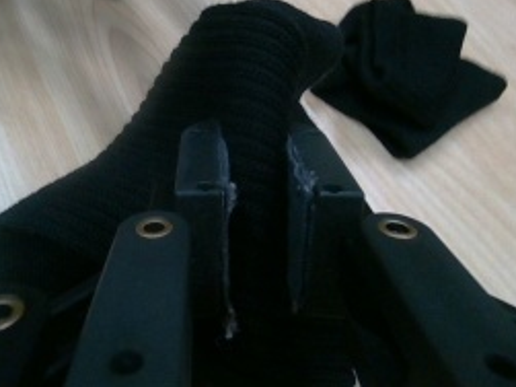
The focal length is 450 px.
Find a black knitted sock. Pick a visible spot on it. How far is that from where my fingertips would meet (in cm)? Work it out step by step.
Where the fingertips would meet: at (240, 165), depth ~ 11.2 cm
Black knitted sock: at (403, 85), depth ~ 21.3 cm
Ahead = object depth - fingertip depth = 21.3 - 11.2 = 10.1 cm
Right of the fingertips ~ 8.6 cm
Down from the fingertips ~ -3.2 cm
Total distance = sqrt(ahead**2 + right**2 + down**2) = sqrt(10.1**2 + 8.6**2 + (-3.2)**2) = 13.6 cm
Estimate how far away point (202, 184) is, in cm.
7.5
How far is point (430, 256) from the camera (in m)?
0.064
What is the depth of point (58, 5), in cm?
25.9
